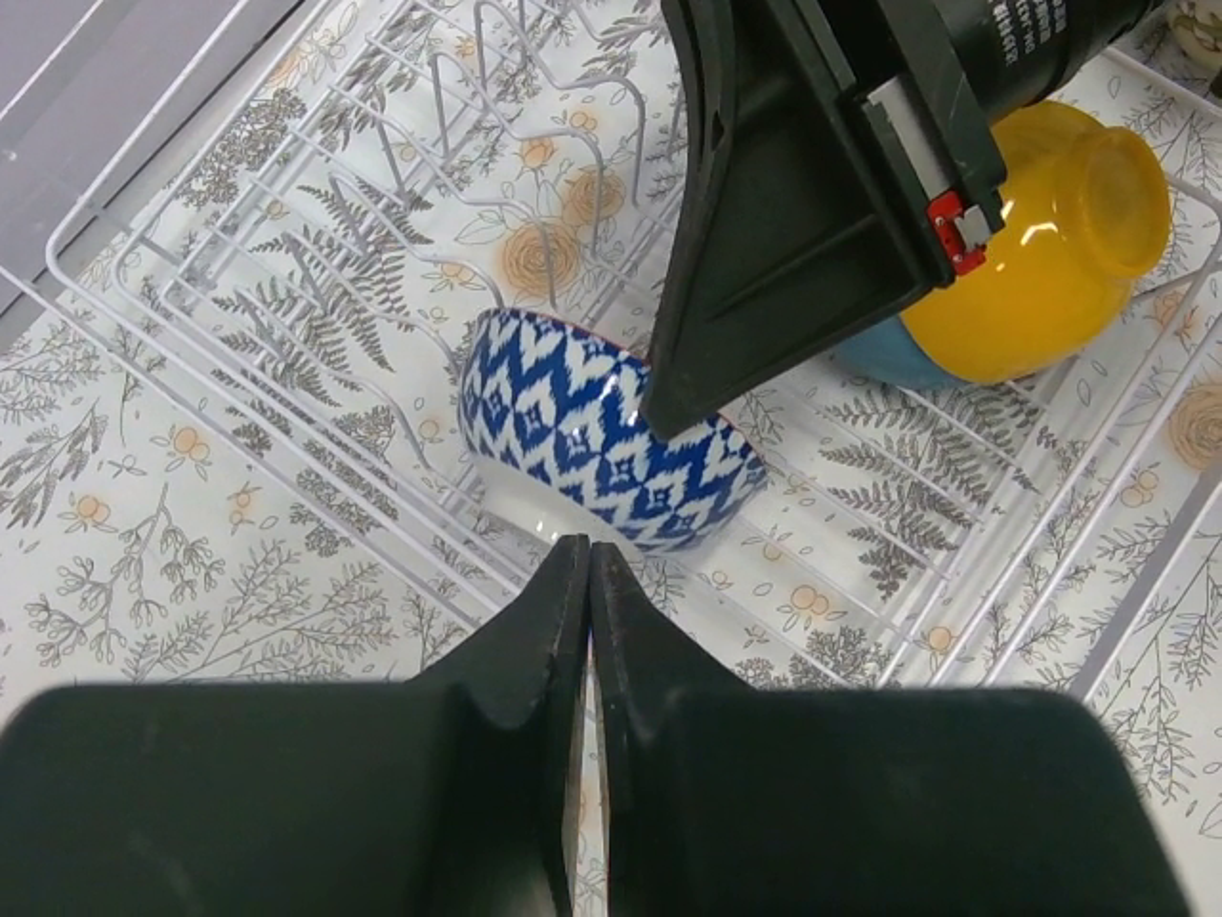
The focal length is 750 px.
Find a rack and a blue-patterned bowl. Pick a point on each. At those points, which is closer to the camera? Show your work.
Rack: at (291, 325), depth ≈ 36.9 cm
Blue-patterned bowl: at (569, 463), depth ≈ 22.0 cm
Depths: 22.0 < 36.9
Closer: blue-patterned bowl
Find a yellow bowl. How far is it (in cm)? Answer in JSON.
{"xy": [1089, 201], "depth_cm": 25.2}
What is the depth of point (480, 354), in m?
0.239
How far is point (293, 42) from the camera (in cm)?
39.3
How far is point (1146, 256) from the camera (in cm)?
26.0
